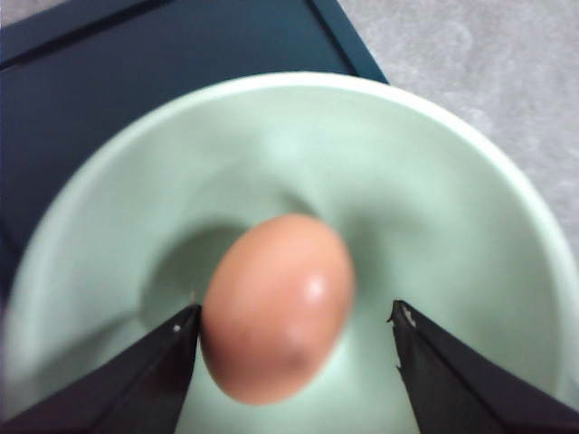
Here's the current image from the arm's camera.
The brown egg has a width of 0.038m.
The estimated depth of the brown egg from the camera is 0.104m.
